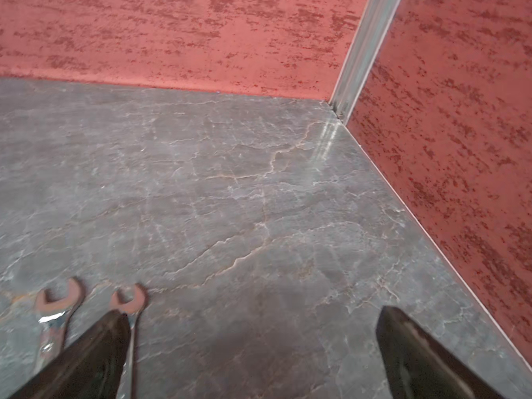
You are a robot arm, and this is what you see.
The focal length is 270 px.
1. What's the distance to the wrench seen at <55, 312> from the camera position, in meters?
0.174 metres.
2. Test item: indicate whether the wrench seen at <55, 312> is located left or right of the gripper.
Left.
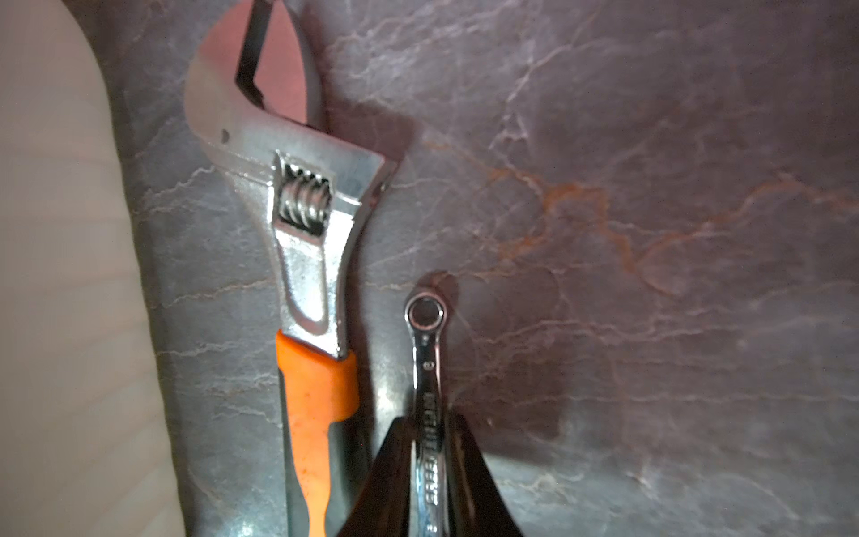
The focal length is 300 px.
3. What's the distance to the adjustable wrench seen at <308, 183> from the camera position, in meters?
0.078 metres.
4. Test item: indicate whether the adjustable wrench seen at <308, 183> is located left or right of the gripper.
Left.
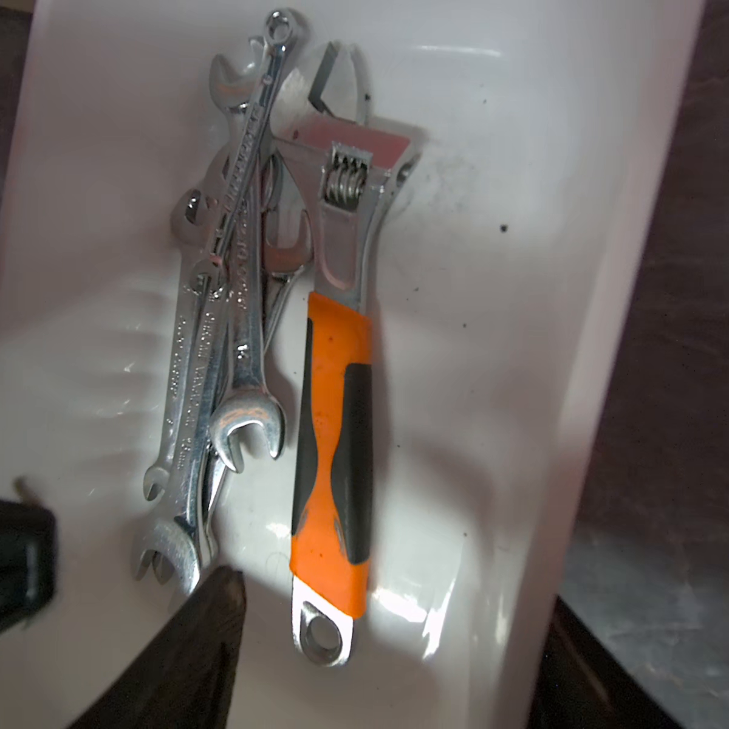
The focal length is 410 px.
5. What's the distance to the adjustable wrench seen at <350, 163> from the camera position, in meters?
0.139 metres.
